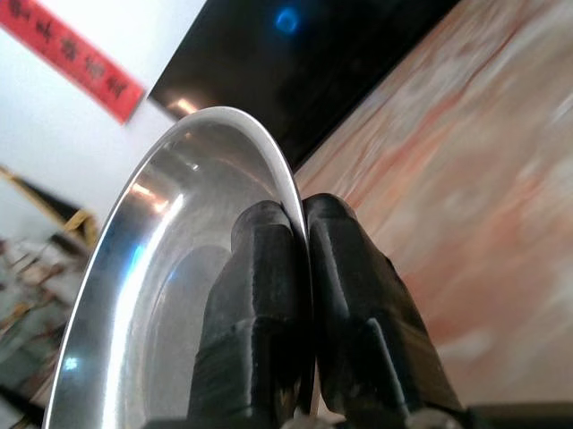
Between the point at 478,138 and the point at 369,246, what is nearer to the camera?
the point at 369,246

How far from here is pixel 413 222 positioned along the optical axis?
1.043 feet

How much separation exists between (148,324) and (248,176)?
0.364ft

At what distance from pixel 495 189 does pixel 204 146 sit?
213 mm

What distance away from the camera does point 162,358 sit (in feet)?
0.590

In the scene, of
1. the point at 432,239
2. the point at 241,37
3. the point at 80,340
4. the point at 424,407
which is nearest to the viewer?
the point at 424,407

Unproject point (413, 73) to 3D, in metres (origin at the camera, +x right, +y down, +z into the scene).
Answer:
(0.200, -0.218, 0.561)

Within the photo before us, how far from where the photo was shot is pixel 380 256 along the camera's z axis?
2.87 inches

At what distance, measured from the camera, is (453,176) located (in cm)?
31.2

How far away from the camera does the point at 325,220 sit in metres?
0.079

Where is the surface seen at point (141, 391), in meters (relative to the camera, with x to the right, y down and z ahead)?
(-0.074, 0.092, 0.183)

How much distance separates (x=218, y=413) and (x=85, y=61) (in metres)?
1.940

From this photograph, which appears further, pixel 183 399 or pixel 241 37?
pixel 241 37

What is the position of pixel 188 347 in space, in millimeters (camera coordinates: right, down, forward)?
(-46, 64, 167)

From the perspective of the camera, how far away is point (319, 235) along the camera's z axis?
0.075 m

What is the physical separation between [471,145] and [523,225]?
4.92 inches

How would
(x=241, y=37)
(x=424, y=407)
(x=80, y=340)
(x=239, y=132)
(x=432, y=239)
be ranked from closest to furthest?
1. (x=424, y=407)
2. (x=239, y=132)
3. (x=80, y=340)
4. (x=432, y=239)
5. (x=241, y=37)

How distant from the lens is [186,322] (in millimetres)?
175

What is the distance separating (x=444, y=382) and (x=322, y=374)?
2.4cm

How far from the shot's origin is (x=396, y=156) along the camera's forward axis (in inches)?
16.95

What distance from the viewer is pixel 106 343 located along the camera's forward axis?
20.3 centimetres
